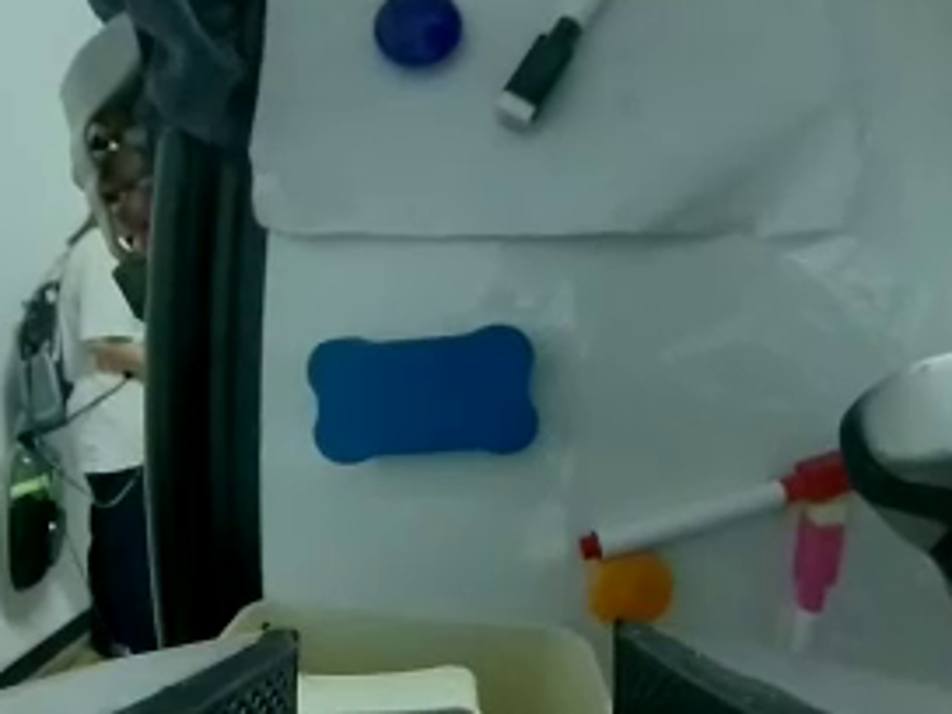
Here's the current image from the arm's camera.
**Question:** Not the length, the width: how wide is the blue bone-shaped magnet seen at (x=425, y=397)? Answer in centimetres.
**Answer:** The blue bone-shaped magnet seen at (x=425, y=397): about 3.5 centimetres.

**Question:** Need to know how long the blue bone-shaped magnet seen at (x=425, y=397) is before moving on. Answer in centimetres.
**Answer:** Estimated 6.6 centimetres.

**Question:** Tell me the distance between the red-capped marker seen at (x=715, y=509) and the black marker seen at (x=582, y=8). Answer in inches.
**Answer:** Straight line: 6.9 inches.

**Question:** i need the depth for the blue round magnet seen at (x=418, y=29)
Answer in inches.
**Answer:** 6.2 inches, roughly.

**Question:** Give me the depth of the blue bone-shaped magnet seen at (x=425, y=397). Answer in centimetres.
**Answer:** 16.0 centimetres, roughly.

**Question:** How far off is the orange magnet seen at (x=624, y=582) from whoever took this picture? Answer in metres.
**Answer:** That's 0.166 metres.

